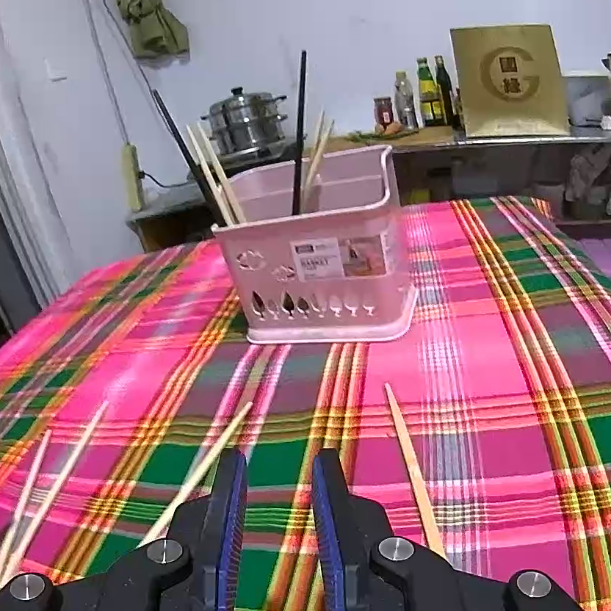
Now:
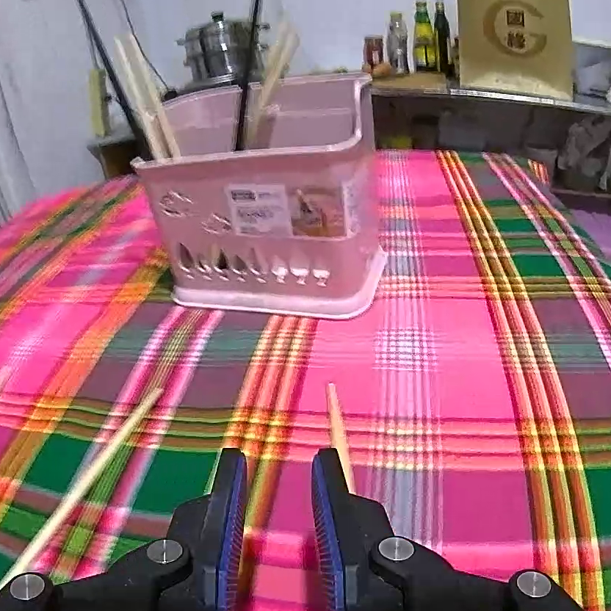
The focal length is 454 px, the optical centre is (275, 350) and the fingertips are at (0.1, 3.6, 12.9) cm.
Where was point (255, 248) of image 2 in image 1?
[315, 290]
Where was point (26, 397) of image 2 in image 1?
[131, 422]
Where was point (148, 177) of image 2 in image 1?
[225, 238]
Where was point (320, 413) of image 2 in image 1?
[381, 416]
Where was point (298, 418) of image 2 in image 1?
[363, 421]
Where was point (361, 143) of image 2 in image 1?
[390, 201]
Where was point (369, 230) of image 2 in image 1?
[402, 271]
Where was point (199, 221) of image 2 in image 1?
[269, 272]
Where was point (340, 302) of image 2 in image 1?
[385, 327]
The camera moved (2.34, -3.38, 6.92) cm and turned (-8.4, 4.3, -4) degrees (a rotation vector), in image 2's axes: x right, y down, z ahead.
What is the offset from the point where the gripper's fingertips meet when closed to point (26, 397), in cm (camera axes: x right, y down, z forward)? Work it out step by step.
Same point in image 1: (131, 422)
Lens distortion: too large to triangulate
Estimated depth ~ 27.0 cm
Right of the camera ~ -16.7 cm
Down from the camera ~ 3.2 cm
Offset = (right, down, depth) - fingertips = (-16.7, 3.2, 27.0) - (0.1, 3.6, 12.9) = (-16.8, -0.4, 14.1) cm
Would the fingertips close on that exact spot? no
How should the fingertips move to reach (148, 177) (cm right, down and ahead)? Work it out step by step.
Same point in image 1: (225, 238)
Lens distortion: too large to triangulate
Estimated depth ~ 26.6 cm
Right of the camera ~ -8.1 cm
Down from the camera ~ -11.0 cm
Offset = (right, down, depth) - fingertips = (-8.1, -11.0, 26.6) - (0.1, 3.6, 12.9) = (-8.2, -14.6, 13.7) cm
Would the fingertips close on that exact spot? no
